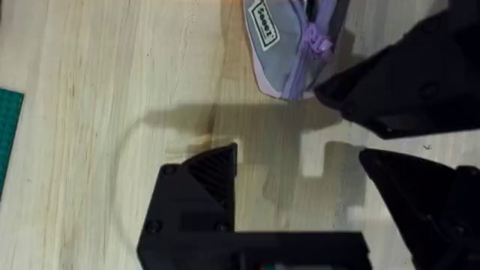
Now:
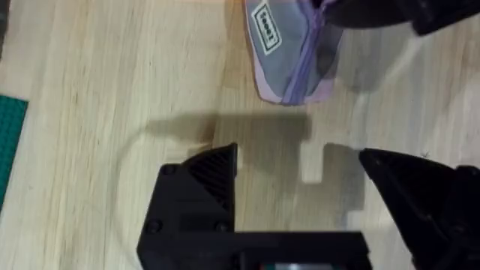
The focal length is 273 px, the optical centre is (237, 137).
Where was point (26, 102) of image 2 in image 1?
[22, 94]
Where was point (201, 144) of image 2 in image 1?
[201, 136]
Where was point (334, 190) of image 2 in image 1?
[334, 184]
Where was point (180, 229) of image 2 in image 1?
on the gripper
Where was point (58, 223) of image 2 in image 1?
[57, 216]
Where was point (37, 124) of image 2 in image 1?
[33, 116]
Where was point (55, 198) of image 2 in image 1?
[53, 191]
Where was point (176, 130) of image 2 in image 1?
[175, 123]
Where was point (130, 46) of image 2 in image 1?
[128, 36]
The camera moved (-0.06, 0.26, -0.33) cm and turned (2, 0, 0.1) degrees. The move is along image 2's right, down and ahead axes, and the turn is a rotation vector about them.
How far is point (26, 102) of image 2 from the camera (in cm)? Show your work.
In image 1: (22, 94)
Lens distortion: small
Corrected for the turn = (22, 94) rotated by (-2, 0, -0.1) degrees = (23, 104)
Shift in x = 23 - 26 = -3 px, too small to triangulate
Depth by eye ≈ 28.2 cm
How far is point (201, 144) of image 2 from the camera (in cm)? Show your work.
In image 1: (201, 136)
Lens distortion: small
Corrected for the turn = (201, 136) rotated by (-2, 0, -0.1) degrees = (201, 146)
Shift in y = 146 - 144 = 2 px, too small to triangulate
Depth by eye ≈ 28.4 cm
